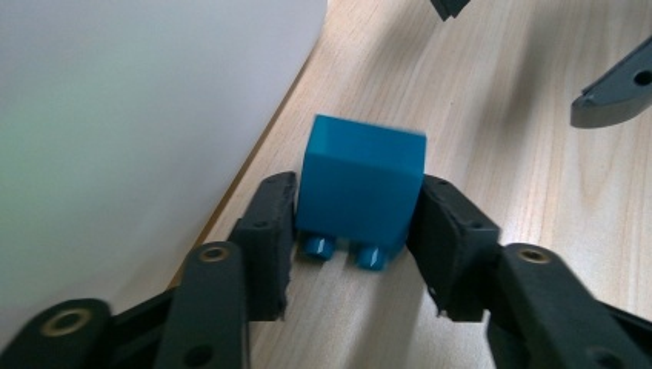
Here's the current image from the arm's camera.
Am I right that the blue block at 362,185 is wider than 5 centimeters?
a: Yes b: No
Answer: b
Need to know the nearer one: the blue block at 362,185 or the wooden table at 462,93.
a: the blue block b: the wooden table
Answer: a
